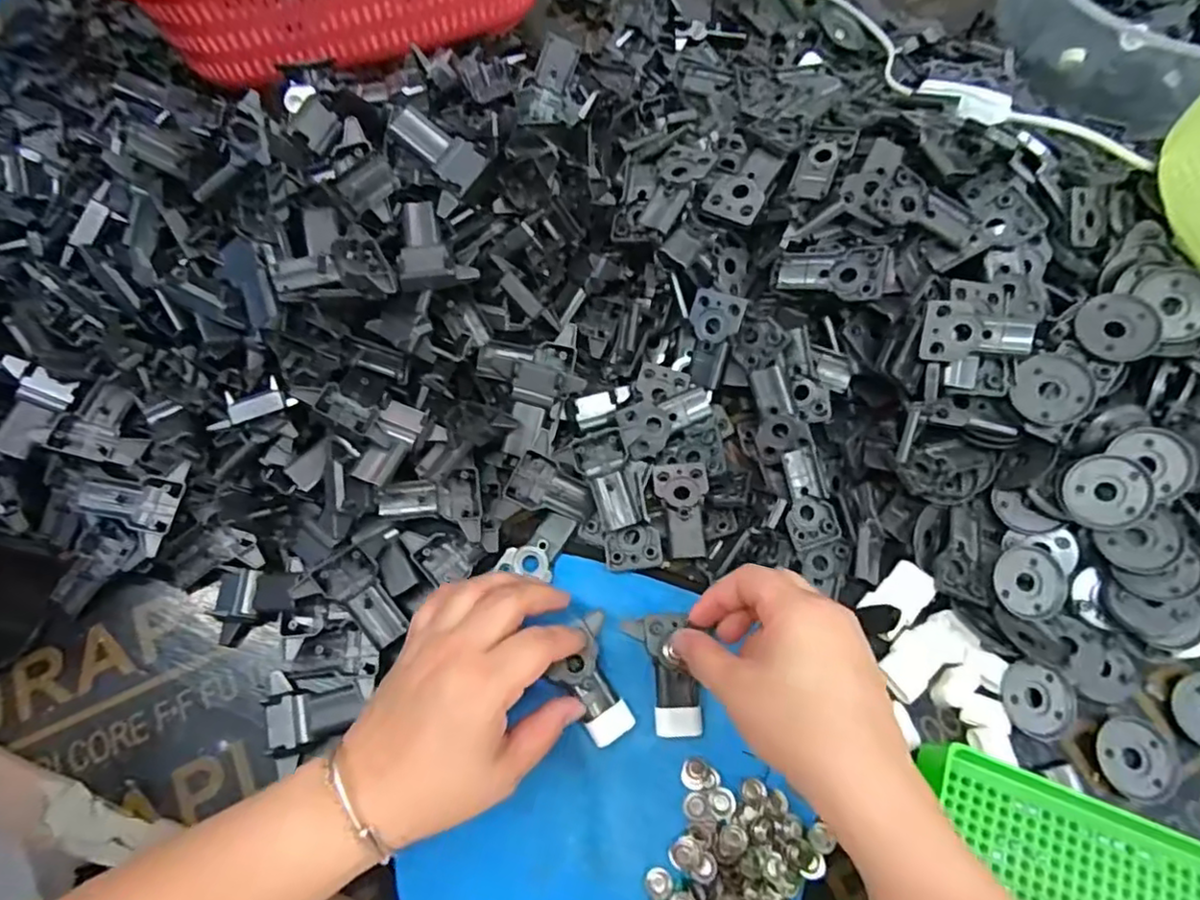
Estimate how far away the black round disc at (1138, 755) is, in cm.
35.6
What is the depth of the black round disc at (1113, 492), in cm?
37.1
